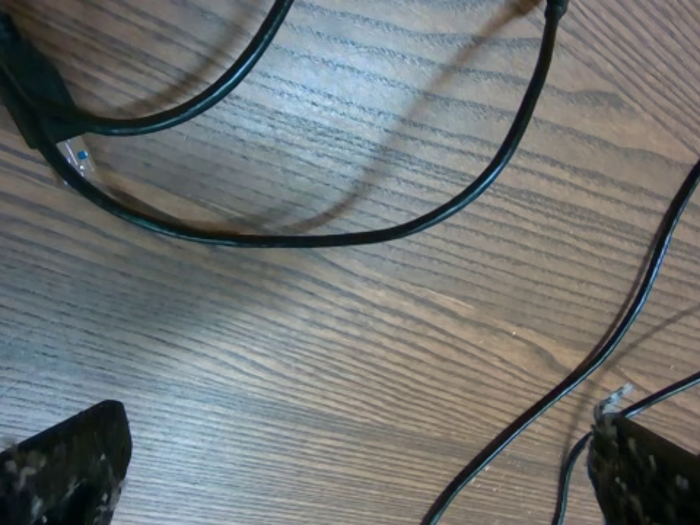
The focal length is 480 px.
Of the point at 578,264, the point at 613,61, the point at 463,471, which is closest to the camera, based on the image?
the point at 613,61

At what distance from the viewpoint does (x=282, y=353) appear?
20.6 cm

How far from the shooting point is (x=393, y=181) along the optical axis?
0.195m

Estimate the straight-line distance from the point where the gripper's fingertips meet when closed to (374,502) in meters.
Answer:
0.183

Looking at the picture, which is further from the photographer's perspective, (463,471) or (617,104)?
(463,471)

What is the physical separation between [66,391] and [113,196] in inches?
3.10

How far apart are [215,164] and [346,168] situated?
0.050 metres

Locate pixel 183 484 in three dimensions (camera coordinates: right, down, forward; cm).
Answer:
(-7.4, 9.9, 21.2)

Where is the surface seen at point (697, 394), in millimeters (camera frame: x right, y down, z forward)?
(239, 91, 314)

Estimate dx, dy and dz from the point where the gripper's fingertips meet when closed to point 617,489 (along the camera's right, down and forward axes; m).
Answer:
(0.046, 0.007, -0.012)

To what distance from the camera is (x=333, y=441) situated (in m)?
0.230

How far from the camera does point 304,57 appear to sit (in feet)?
0.556

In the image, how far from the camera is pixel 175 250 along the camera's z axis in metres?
0.178

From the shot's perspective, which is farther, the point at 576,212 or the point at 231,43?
the point at 576,212

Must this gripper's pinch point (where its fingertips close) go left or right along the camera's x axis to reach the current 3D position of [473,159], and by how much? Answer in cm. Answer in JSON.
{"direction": "right", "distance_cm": 5.1}

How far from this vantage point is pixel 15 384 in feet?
0.578

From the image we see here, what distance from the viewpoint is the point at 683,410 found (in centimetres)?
31.5

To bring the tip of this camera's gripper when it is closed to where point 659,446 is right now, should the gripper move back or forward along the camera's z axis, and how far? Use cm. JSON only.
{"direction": "back", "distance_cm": 2.1}

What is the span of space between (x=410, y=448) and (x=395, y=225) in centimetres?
12.3

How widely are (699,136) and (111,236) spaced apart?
282 mm

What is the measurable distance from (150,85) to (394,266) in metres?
0.116

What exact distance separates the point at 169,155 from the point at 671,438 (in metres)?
0.365

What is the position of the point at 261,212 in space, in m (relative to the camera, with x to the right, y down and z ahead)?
(-0.034, -0.019, 0.183)

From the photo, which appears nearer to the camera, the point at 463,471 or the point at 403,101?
the point at 403,101

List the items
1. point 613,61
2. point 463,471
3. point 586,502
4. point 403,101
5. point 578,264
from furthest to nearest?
point 586,502 > point 463,471 > point 578,264 > point 613,61 > point 403,101

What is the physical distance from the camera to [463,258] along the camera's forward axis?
0.717 ft

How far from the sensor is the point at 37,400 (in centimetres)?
18.0
